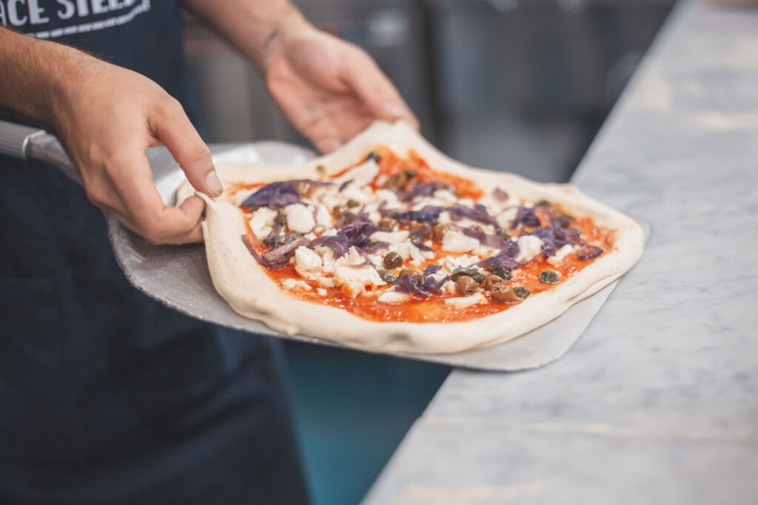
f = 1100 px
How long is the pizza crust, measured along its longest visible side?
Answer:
28.8 cm
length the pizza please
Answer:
31.2 cm
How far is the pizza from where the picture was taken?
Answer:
78.9 cm
